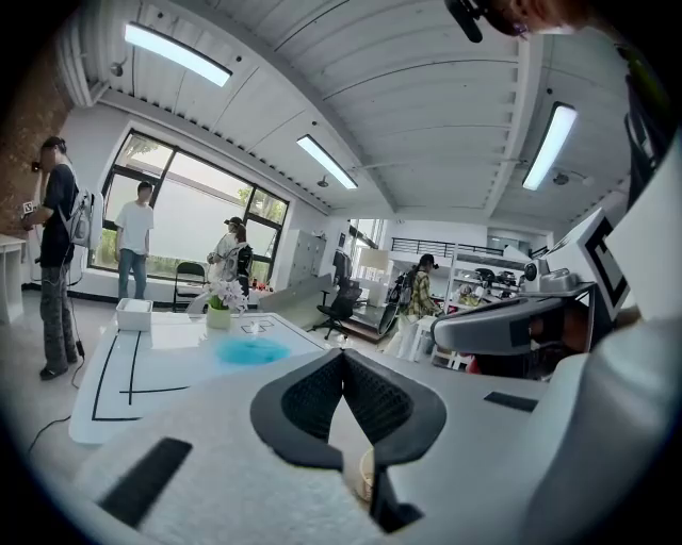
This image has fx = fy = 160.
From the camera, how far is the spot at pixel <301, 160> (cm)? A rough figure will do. 245 centimeters
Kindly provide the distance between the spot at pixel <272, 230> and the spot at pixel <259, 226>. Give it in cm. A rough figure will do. 35 centimeters
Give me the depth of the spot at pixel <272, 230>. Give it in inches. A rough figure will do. 140 inches
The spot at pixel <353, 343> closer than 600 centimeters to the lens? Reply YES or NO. YES
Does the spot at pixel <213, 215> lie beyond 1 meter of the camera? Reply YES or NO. YES
